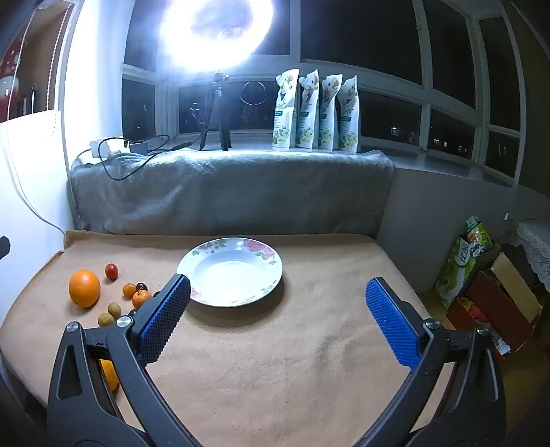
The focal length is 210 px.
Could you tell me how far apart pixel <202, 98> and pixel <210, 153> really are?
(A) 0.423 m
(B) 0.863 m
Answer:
B
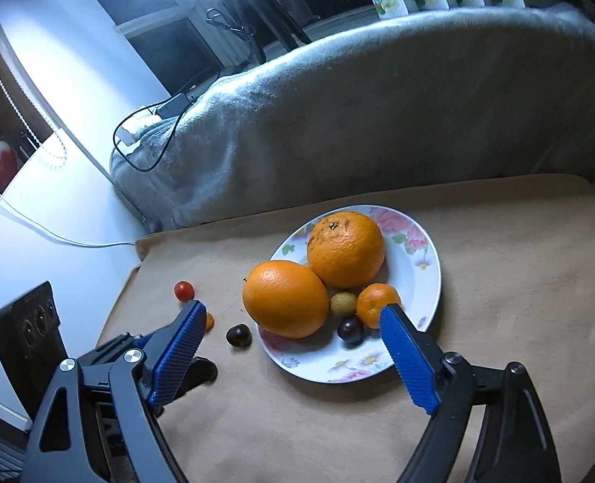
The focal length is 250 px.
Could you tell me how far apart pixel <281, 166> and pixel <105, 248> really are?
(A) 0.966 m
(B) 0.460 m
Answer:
B
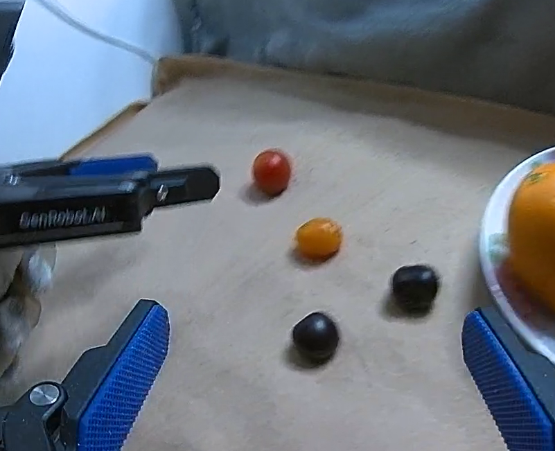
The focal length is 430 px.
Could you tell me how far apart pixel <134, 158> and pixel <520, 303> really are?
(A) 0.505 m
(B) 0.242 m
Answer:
B
